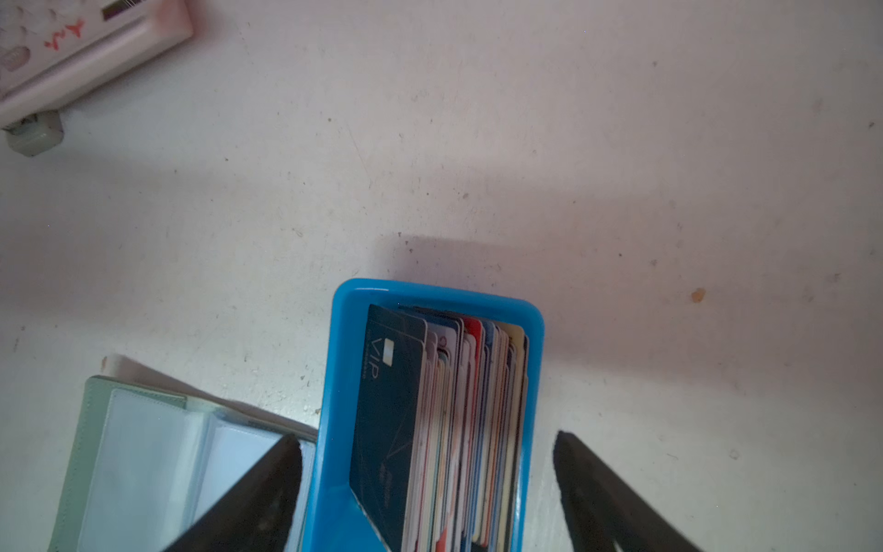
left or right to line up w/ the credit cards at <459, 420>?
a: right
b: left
a
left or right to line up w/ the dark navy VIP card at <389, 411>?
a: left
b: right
a
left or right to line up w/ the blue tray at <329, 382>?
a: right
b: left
b
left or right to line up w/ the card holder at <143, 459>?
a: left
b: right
a
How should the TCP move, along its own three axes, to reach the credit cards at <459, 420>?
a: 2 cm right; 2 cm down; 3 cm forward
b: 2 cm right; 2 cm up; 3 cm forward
a
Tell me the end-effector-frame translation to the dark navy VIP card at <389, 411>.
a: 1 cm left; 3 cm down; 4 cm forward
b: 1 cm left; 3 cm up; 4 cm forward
a
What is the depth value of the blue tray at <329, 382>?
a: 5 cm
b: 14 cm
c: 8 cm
b
